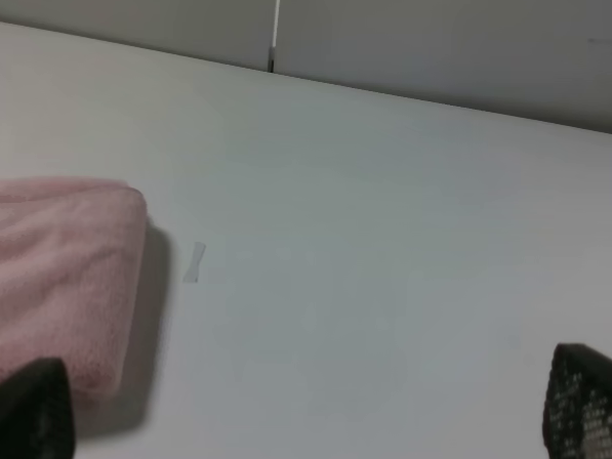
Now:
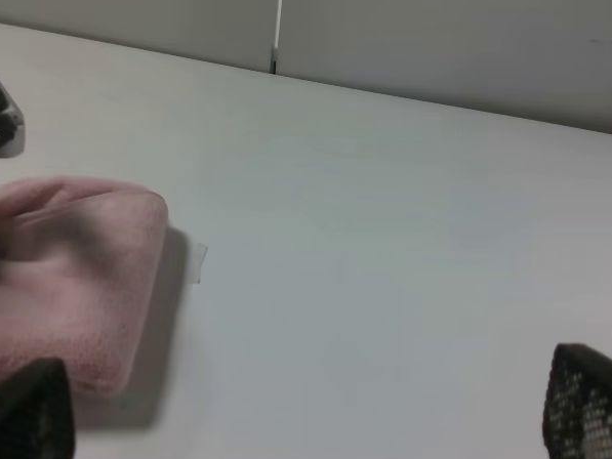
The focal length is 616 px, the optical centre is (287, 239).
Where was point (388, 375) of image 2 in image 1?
[382, 378]
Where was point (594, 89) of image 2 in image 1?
[594, 88]
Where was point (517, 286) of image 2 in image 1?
[515, 287]
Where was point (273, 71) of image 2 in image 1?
[270, 69]
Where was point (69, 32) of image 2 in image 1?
[63, 29]
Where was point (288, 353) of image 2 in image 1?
[281, 355]
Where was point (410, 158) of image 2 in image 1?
[407, 157]
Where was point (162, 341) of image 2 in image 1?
[152, 342]
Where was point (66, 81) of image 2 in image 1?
[59, 79]
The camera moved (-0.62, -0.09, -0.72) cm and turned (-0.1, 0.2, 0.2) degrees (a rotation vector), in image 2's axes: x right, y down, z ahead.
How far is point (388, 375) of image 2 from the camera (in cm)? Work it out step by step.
Match in image 1: (382, 378)
Lens distortion: small
Corrected for the turn = (382, 378) rotated by (0.1, -0.2, -0.2) degrees = (380, 376)
Shift in x = 380 − 388 = -8 px, too small to triangulate
Depth by eye ≈ 41.4 cm
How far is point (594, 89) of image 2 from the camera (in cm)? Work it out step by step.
Match in image 1: (594, 88)
Lens distortion: small
Corrected for the turn = (594, 88) rotated by (0.1, -0.2, -0.2) degrees = (591, 86)
Shift in x = 591 − 594 = -3 px, too small to triangulate
Depth by eye ≈ 61.5 cm
